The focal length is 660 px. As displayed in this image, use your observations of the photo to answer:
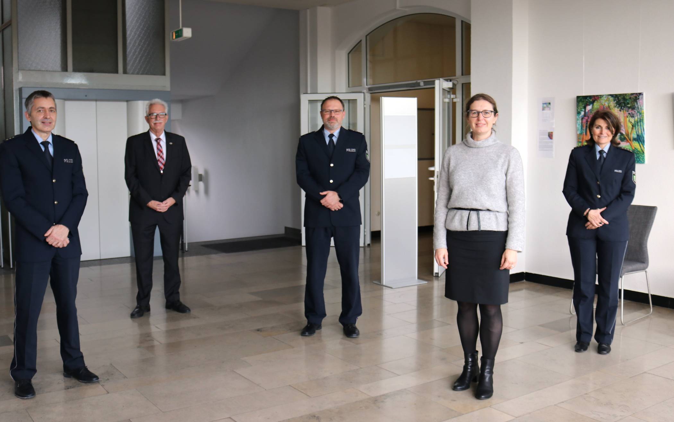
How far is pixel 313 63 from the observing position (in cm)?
989

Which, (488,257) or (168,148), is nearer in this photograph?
(488,257)

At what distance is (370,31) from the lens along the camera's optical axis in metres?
9.48

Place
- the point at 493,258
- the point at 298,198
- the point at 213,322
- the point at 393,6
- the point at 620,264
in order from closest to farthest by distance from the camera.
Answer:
the point at 493,258 → the point at 620,264 → the point at 213,322 → the point at 393,6 → the point at 298,198

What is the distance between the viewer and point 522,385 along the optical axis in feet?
13.0

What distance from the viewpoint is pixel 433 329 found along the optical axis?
205 inches

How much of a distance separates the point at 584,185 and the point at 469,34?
3.85 meters

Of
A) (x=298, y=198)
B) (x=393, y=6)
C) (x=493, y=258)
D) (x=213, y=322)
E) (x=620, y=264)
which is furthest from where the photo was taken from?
(x=298, y=198)

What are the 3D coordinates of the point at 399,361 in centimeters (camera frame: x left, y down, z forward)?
(-42, 101, 439)

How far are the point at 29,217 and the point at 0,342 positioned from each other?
163cm

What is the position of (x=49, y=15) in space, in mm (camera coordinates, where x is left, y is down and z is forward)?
(3467, -2347, 7918)

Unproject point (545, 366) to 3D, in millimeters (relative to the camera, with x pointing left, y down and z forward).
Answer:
(-1370, 1022, 4312)

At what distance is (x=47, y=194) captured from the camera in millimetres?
3832

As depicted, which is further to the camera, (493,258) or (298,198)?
(298,198)

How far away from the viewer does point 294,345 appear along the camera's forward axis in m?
4.76

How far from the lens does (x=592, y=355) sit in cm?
455

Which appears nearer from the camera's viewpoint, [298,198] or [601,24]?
[601,24]

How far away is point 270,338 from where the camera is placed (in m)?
4.94

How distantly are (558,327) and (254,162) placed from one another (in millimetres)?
7358

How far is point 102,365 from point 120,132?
4.92m

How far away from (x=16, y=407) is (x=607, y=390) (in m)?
3.36

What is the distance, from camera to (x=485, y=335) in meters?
3.70

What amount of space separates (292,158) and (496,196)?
24.2 ft
